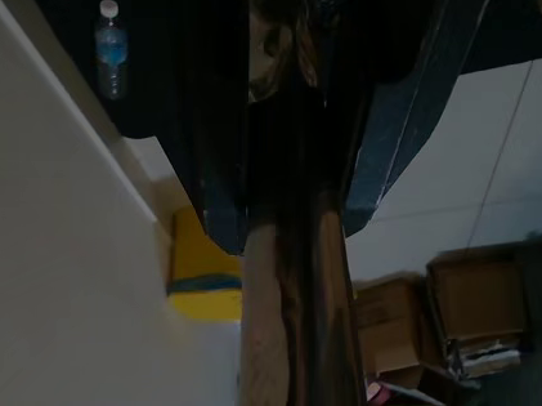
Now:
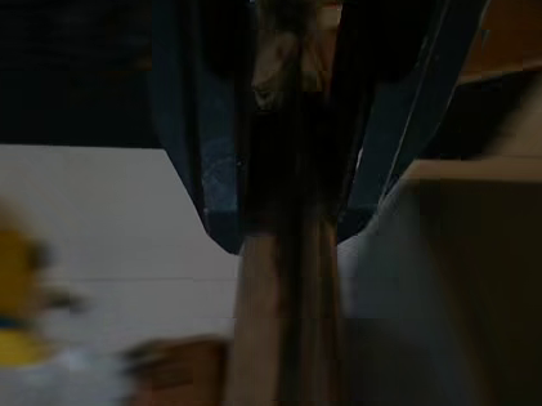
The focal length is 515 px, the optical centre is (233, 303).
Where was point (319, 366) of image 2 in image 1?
on the gripper
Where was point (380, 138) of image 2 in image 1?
on the gripper
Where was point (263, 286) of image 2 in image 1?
on the gripper
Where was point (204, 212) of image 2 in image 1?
on the gripper
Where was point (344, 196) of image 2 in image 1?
on the gripper
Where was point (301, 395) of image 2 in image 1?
on the gripper
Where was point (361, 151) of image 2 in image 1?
on the gripper
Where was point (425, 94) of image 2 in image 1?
on the gripper
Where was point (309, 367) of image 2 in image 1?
on the gripper
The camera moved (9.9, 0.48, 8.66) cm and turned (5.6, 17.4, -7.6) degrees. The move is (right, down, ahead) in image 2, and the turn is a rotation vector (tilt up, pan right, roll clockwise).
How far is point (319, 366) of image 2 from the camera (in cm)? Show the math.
In image 1: it moves with the camera, so can't triangulate
Depth ≈ 6.7 cm
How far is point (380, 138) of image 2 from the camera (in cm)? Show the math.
In image 1: it moves with the camera, so can't triangulate
Depth ≈ 7.0 cm
